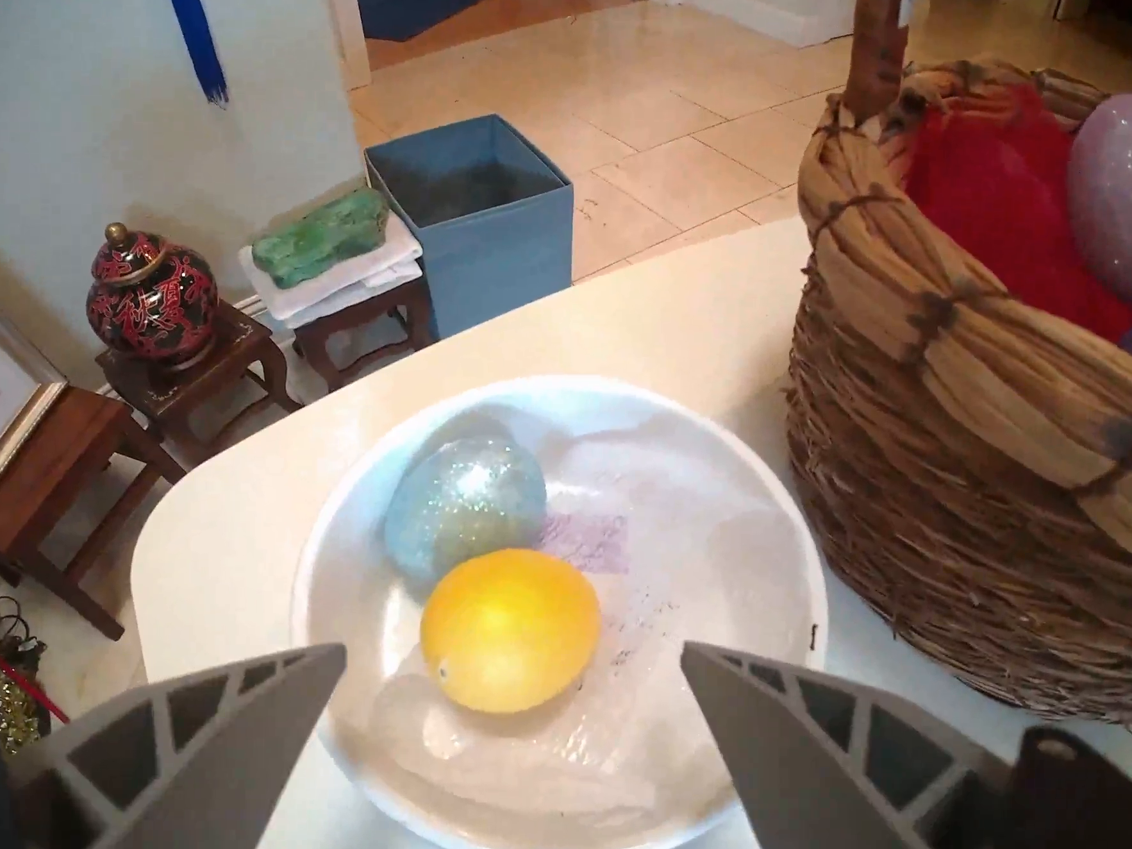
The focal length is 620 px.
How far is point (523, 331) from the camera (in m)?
0.289
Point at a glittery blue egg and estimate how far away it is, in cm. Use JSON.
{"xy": [463, 501], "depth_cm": 18.0}
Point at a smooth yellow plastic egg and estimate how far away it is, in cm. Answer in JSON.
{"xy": [507, 629], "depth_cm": 15.3}
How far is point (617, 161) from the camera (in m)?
1.849
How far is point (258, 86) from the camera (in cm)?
103.2
